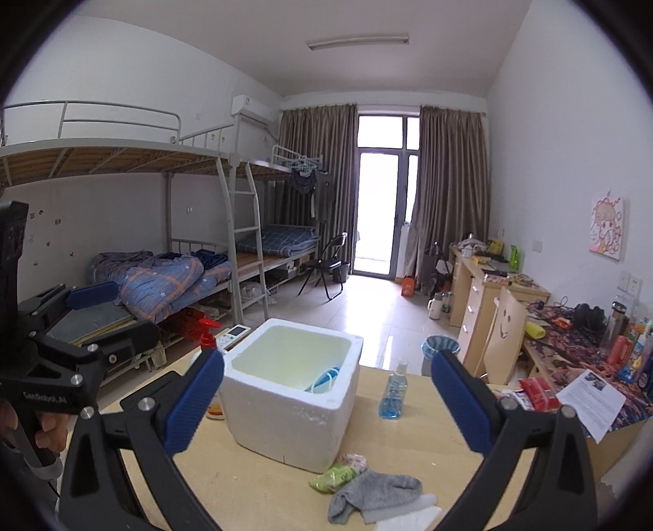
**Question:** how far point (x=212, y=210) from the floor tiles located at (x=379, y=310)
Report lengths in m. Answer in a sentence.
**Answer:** The segment joining point (x=212, y=210) and the floor tiles located at (x=379, y=310) has a length of 2.36 m.

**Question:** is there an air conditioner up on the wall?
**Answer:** yes, there's a white one mounted high on the left wall near the curtains.

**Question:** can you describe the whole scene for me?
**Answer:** a wooden table in the foreground holds a white foam box, a clear bottle with bluish liquid, a red-topped spray bottle and some grey cloth. behind it, metal bunk beds with rumpled bedding line the left wall, and cluttered desks run along the right. at the back, brown curtains hang on either side of a bright glass door.

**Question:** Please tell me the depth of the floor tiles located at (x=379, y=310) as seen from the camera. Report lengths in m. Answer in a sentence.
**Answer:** The camera is separated from the floor tiles located at (x=379, y=310) by 2.71 m.

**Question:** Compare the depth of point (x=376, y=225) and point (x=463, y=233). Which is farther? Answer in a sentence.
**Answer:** Of the two, point (x=376, y=225) and point (x=463, y=233), the farther is point (x=376, y=225).

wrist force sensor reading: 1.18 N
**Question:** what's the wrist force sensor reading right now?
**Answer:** the wrist force sensor reads 1.18 N.

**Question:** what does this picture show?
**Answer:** it shows a dorm-style room with metal bunk beds, cluttered desks and a table in front with a white foam box on it, seen past a robot gripper.

